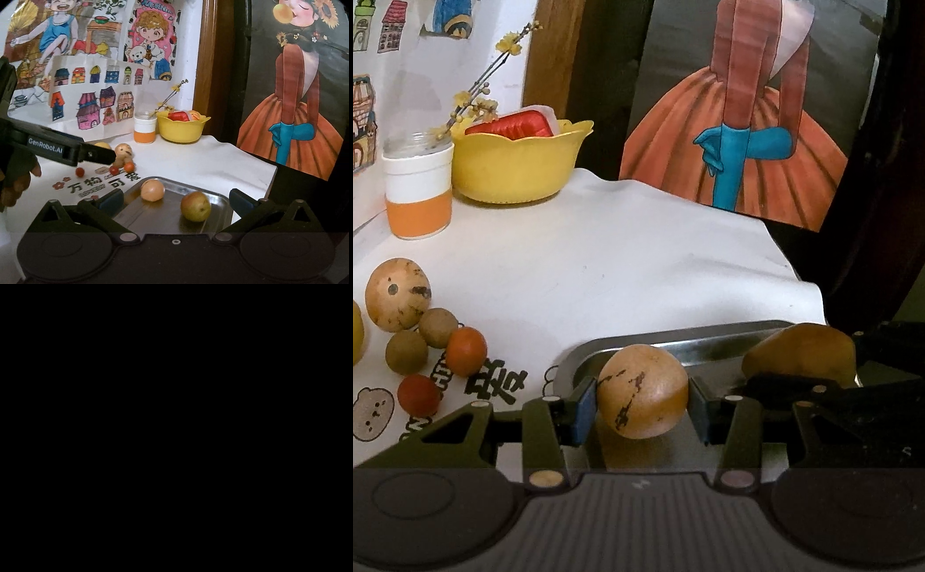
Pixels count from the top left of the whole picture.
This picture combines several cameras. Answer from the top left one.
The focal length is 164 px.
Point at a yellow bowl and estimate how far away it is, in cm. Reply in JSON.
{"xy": [182, 130], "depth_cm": 57.6}
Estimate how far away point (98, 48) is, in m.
0.39
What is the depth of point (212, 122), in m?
0.79
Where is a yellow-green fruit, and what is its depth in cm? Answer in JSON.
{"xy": [195, 206], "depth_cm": 24.9}
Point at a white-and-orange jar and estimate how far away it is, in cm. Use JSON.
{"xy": [145, 130], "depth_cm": 57.0}
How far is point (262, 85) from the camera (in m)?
0.70
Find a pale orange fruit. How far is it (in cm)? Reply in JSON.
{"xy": [152, 190], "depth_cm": 30.4}
